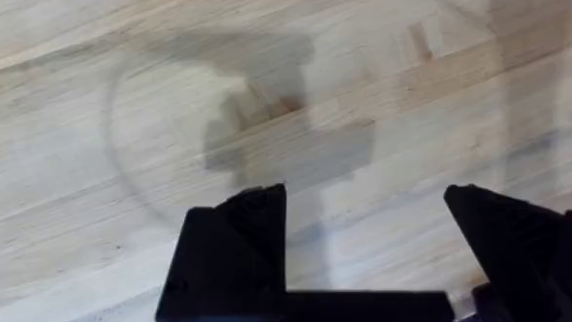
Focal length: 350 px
The depth offset of the spot at pixel (332, 269) relative to the spot at pixel (11, 183) is 0.079 meters.
By my estimate, the spot at pixel (518, 151) is 0.454 meters from the camera.
Along the camera's viewing axis, the spot at pixel (338, 146) is 0.416 meters out.
The camera depth at the spot at pixel (226, 20) is 0.370 meters.
